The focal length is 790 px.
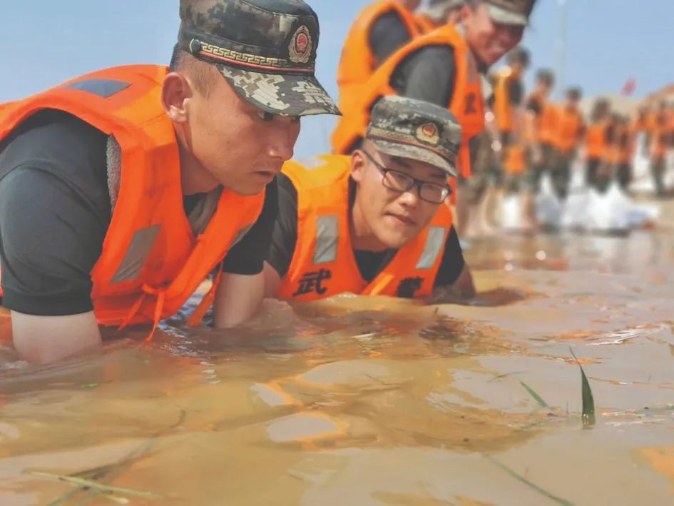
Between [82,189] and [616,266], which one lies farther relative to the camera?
[616,266]

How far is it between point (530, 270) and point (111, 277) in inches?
152

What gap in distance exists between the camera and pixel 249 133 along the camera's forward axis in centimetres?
202

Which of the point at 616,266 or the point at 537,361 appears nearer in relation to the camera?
the point at 537,361

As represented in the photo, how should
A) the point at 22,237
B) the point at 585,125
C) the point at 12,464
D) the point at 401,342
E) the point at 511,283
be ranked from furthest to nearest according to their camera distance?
the point at 585,125, the point at 511,283, the point at 401,342, the point at 22,237, the point at 12,464

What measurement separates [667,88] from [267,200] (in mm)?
26106

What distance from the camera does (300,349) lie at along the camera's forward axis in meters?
2.33

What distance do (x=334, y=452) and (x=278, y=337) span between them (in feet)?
3.84

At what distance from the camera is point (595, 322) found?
312 cm

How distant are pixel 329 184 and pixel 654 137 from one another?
15065 millimetres

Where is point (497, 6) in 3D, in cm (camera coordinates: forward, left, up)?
(405, -82, 126)

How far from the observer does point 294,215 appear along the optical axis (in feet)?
10.6

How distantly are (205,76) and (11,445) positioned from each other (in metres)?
1.03

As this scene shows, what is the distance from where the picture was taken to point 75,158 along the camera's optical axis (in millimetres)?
1970

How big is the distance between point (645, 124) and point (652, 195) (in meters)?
2.60

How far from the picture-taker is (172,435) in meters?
1.45

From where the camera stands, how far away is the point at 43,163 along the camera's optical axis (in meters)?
1.92

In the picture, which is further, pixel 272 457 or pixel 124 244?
pixel 124 244

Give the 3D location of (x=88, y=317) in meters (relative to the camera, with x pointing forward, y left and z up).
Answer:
(2.06, 0.64, -0.17)

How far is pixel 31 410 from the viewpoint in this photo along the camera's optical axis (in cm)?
161

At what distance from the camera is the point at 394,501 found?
3.89 feet

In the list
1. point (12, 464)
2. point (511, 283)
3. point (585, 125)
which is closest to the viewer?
point (12, 464)

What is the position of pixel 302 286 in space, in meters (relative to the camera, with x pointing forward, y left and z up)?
(3.32, 0.15, -0.14)
